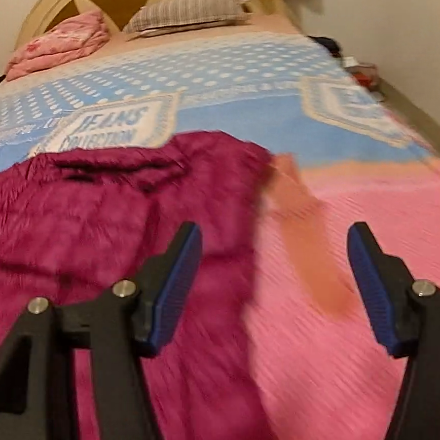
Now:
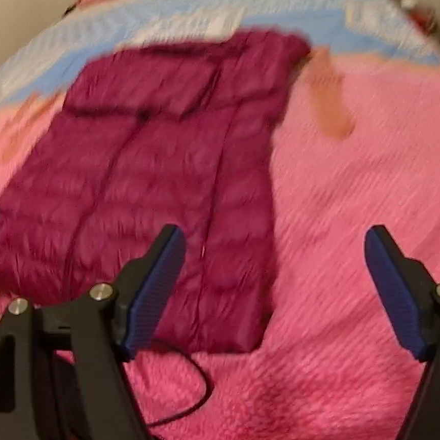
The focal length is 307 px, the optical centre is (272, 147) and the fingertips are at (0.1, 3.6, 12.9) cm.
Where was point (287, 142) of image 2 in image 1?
[270, 336]
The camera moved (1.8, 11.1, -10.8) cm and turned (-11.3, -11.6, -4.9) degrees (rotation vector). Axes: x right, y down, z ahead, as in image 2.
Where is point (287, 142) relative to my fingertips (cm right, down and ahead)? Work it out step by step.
Match in image 1: (270, 336)
Lens distortion: too large to triangulate
Depth by eye ≈ 36.1 cm
Right of the camera = (x − centre x) × depth ÷ focal length = (287 − 272) × 36.1 ÷ 307 = 1.8 cm
Down from the camera = (y − centre y) × depth ÷ focal length = (142 − 147) × 36.1 ÷ 307 = -0.6 cm
From the fingertips = (right, down, depth) − fingertips = (1.8, -0.6, 36.1) − (0.1, 3.6, 12.9) = (1.7, -4.2, 23.2) cm
Would closing now pinch that exact spot? no
